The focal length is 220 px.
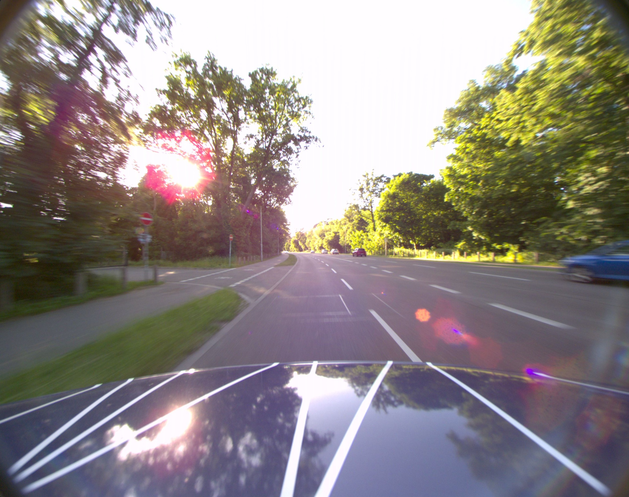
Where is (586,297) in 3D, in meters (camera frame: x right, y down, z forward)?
(7.44, 1.29, 6.07)

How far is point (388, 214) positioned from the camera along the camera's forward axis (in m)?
33.5

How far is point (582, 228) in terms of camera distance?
1299cm

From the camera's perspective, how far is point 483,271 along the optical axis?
40.7ft

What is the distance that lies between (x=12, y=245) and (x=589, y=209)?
1003 inches

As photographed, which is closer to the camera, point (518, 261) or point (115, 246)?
point (115, 246)

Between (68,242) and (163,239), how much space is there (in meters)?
23.8

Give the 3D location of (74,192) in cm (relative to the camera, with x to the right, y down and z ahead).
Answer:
(-773, -188, 706)

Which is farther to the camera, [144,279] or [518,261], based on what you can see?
[518,261]

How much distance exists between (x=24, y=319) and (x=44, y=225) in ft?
7.87

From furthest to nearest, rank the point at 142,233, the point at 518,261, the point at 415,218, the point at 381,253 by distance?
the point at 381,253 → the point at 415,218 → the point at 142,233 → the point at 518,261

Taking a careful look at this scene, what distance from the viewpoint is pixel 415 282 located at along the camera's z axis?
9.79 meters

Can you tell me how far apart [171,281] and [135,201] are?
455 cm

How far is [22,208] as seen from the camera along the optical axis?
638cm

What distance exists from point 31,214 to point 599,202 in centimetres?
2682

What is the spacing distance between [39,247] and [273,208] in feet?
143

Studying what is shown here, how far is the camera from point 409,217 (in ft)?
113

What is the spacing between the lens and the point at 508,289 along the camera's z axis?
24.8ft

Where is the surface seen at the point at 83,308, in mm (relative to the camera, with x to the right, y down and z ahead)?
(-6863, 1689, 6527)

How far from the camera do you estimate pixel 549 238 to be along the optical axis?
14.9m

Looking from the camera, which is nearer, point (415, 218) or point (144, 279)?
point (144, 279)

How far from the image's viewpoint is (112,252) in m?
6.65

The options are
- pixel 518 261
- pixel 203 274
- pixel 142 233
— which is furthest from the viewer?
pixel 142 233
